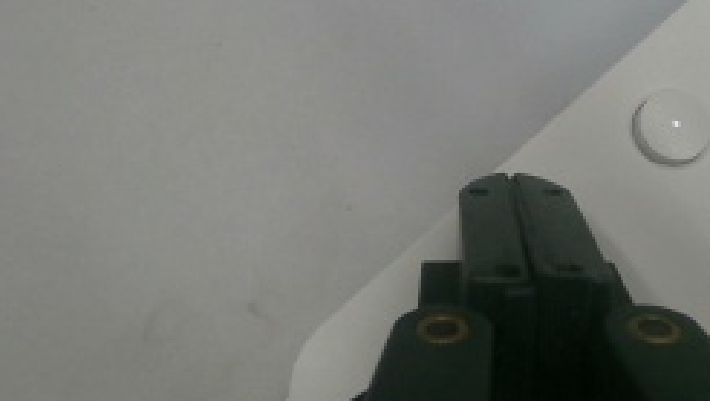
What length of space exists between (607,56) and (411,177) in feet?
0.190

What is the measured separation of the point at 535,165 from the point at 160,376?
9.1cm

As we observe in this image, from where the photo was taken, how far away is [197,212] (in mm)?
150

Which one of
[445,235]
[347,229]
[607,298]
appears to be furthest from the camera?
[347,229]

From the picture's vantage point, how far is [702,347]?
2.37 inches

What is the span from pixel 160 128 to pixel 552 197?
4.05 inches

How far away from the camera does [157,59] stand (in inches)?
6.37

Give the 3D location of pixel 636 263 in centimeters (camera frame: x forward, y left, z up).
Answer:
(10.4, -4.9, -1.1)

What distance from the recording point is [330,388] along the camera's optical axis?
0.105 m

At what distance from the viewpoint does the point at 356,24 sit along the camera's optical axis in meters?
0.158

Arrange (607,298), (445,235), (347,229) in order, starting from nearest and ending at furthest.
(607,298), (445,235), (347,229)

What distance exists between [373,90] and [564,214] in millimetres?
81

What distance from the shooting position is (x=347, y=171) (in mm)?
149

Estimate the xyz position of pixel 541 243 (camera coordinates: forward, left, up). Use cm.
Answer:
(7.4, -2.3, -0.5)

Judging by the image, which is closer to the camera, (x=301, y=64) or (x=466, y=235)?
(x=466, y=235)

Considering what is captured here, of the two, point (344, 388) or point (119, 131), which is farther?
point (119, 131)

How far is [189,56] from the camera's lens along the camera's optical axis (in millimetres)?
161

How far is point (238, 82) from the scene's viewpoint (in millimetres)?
158

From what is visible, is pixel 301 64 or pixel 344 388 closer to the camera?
pixel 344 388

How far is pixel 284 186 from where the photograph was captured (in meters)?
0.150

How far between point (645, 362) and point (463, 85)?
0.102 m

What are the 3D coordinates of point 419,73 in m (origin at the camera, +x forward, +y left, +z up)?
(0.153, -0.016, 0.031)

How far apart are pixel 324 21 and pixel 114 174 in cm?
6.2
